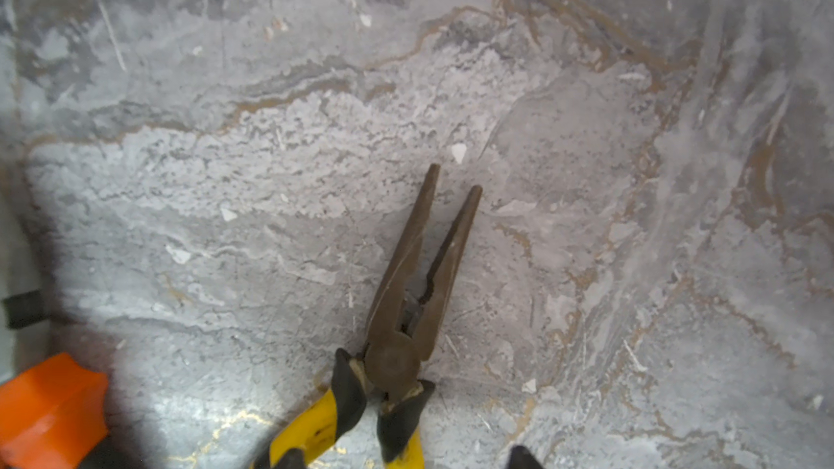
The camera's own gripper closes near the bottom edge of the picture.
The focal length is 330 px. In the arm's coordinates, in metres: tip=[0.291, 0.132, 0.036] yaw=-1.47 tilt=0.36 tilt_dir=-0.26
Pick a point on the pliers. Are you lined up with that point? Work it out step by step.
Pliers: pixel (31, 419)
Going straight down, the gripper lands at: (402, 414)
Error right in the picture: about -0.101 m
Error up in the picture: about 0.015 m
Picture right, in the arm's axes = (cos(yaw), sin(yaw)) = (cos(-1.47), sin(-1.47)) = (0.101, -0.995)
Picture up, in the arm's axes = (-sin(yaw), cos(yaw)) = (0.995, 0.101)
Move = error right * picture right + error up * picture up = -0.101 * (0.101, -0.995) + 0.015 * (0.995, 0.101) = (0.005, 0.102) m
Goal = tip + move = (0.291, 0.132) + (0.005, 0.102) = (0.296, 0.234) m
Length of the move = sqrt(0.005^2 + 0.102^2) = 0.102 m
Lined up (within 0.02 m)? 0.102 >= 0.02, so no
